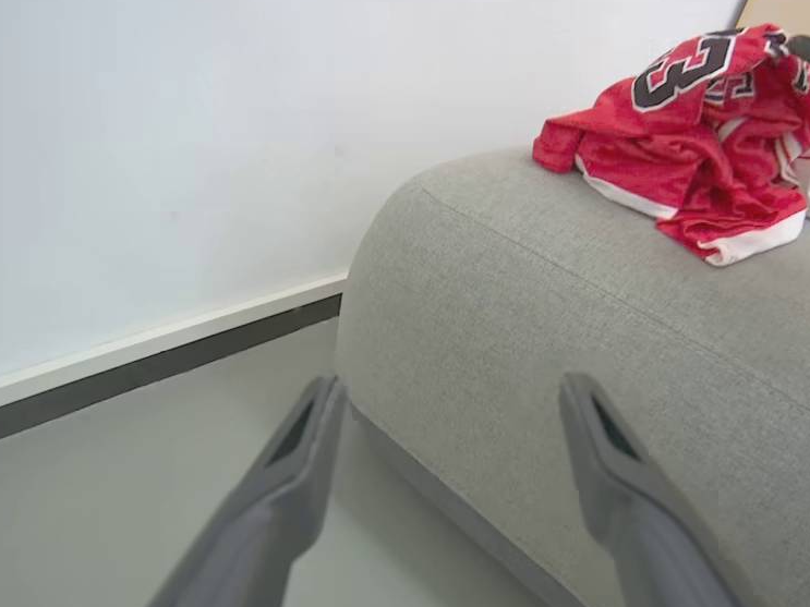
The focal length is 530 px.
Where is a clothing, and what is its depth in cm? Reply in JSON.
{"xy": [708, 141], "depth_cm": 37.5}
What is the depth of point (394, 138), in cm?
71.8
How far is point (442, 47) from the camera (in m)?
0.690
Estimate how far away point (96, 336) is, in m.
0.546
